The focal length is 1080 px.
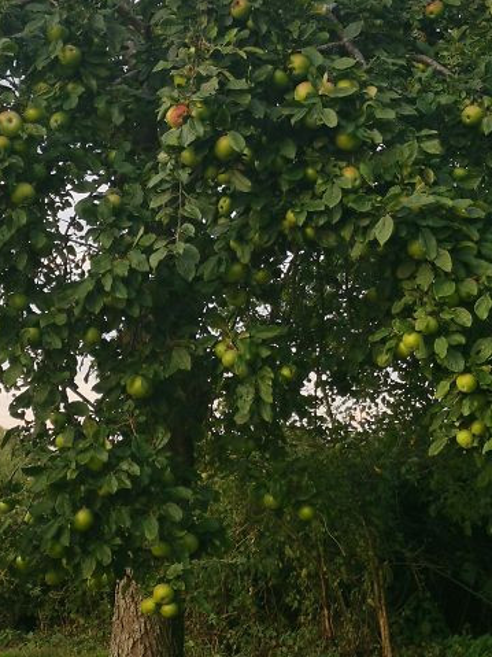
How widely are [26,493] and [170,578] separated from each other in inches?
27.5

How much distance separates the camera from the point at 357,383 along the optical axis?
585cm

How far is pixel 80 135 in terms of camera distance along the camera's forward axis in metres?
4.28

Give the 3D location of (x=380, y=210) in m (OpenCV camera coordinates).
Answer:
(0.44, -0.39, 3.61)

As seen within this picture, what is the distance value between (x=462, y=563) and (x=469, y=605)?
18.6 inches

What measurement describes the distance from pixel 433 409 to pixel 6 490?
1.74 m

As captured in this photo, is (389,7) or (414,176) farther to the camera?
(389,7)

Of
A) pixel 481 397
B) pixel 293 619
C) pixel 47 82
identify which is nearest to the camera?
pixel 481 397

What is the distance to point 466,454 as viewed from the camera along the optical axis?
589cm

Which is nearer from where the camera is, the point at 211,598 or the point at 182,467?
the point at 182,467

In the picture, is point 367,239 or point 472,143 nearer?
point 367,239

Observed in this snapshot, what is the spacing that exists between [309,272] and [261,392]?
1.37 m

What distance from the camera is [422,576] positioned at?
864 centimetres

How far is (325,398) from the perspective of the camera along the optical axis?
230 inches

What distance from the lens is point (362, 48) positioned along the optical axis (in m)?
4.73

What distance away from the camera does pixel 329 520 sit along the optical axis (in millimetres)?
7820

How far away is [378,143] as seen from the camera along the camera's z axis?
369cm

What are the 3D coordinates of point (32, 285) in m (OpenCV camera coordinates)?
(-0.81, -0.16, 4.05)

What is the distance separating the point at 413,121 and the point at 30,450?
6.46ft

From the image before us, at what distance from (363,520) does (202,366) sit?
3.90m

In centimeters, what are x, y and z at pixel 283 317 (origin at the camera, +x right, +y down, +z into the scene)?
(17, -5, 516)

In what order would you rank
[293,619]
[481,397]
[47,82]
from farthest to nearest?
[293,619], [47,82], [481,397]

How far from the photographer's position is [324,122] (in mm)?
3680
